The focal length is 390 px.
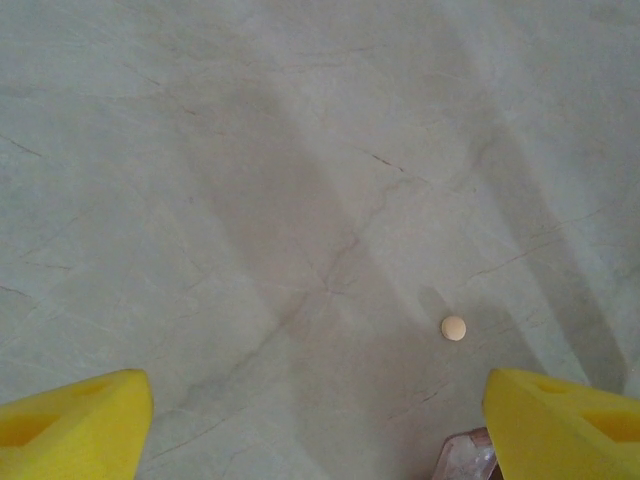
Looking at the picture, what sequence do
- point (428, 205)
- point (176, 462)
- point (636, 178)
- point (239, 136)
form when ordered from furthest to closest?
point (636, 178) → point (428, 205) → point (239, 136) → point (176, 462)

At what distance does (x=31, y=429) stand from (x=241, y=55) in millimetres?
166

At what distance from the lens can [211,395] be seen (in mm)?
160

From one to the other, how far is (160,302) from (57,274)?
4.0 cm

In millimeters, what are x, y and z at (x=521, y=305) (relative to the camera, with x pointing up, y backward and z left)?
(-33, -203, -108)

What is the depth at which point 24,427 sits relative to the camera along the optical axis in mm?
67

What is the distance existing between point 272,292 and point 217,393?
4.7 centimetres

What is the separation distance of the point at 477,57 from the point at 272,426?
0.710 feet

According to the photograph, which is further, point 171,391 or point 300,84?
point 300,84

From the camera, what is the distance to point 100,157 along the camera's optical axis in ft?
0.525

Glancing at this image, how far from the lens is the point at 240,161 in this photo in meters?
0.175

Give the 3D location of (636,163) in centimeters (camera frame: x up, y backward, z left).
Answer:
(4.7, -23.7, -19.7)

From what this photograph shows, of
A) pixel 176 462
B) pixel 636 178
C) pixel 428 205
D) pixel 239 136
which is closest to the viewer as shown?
pixel 176 462

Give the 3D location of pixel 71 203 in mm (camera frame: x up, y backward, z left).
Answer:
(15, -155, 97)

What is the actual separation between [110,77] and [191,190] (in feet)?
0.192

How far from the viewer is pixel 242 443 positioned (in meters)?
0.160

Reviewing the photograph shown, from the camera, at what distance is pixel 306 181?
18.2 centimetres

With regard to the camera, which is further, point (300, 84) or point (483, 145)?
point (483, 145)

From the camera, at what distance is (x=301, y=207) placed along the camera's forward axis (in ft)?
0.589

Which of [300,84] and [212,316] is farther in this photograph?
[300,84]

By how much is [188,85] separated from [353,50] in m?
0.084

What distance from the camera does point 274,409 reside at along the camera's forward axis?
0.543 ft

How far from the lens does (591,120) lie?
9.14 inches
